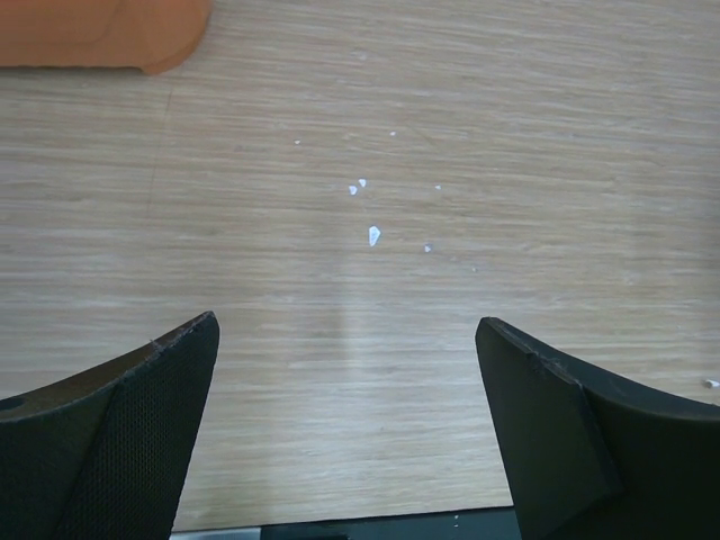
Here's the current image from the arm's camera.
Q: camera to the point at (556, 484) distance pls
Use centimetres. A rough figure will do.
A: 9
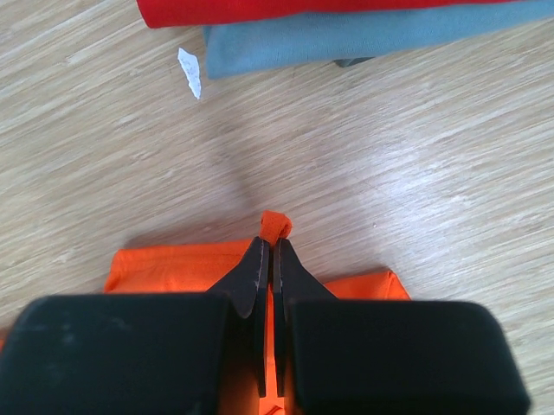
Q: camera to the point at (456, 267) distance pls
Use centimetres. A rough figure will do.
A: 21
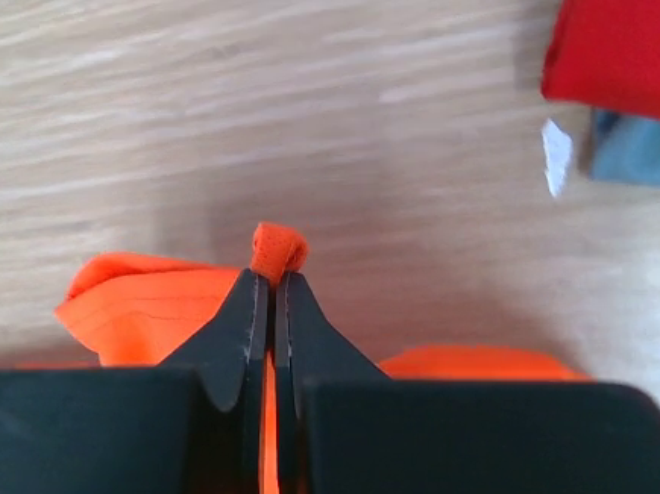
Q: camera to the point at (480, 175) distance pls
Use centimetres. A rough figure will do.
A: 25
